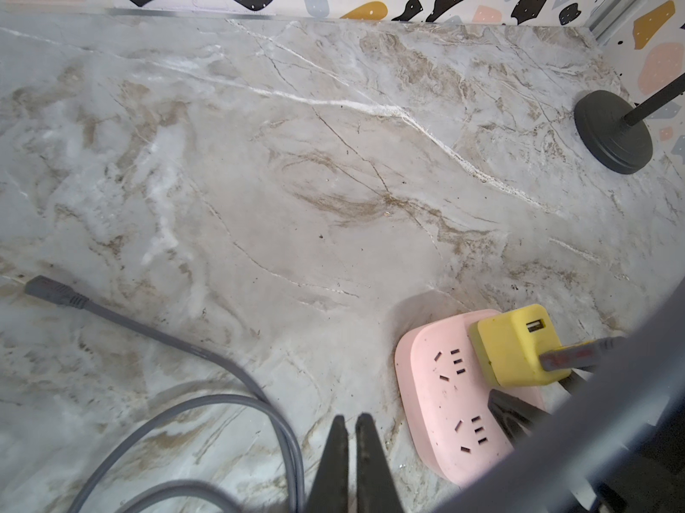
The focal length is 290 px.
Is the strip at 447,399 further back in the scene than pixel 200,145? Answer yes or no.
no
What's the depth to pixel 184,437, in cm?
Roughly 16.8cm.
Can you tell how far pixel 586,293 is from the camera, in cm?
I'd say 28.6cm.
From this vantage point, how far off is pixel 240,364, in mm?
I'd say 188mm.
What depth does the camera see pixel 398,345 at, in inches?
Its depth is about 8.2in.
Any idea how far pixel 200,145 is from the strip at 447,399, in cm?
Looks like 25.1cm.
